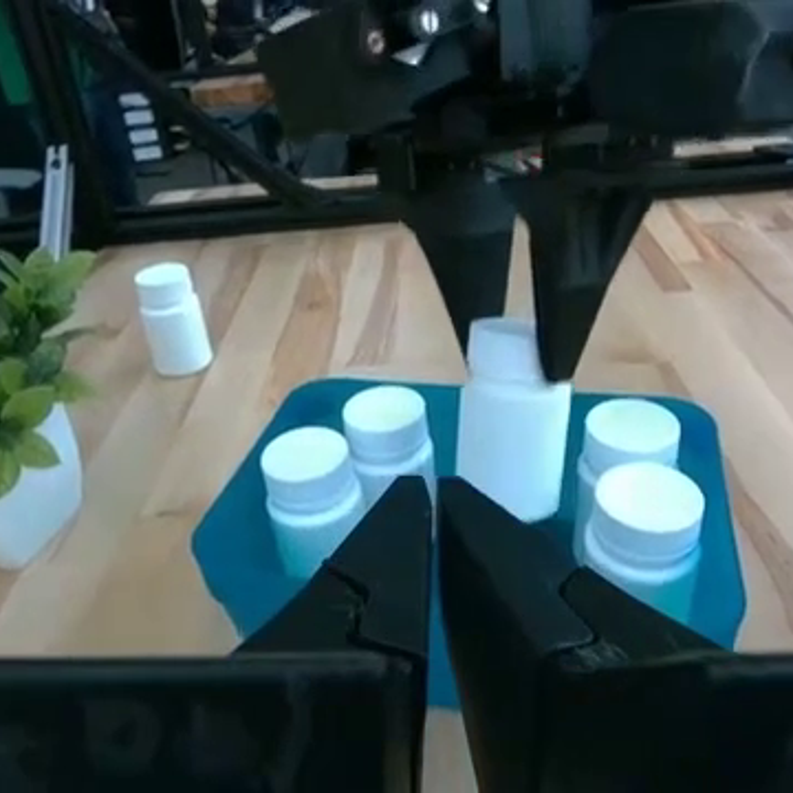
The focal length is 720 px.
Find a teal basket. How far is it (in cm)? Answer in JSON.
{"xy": [232, 542], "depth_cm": 27.1}
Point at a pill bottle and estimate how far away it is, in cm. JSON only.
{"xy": [516, 406], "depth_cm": 25.3}
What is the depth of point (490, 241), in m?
0.27
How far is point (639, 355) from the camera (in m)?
0.46
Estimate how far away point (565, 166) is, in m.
0.21
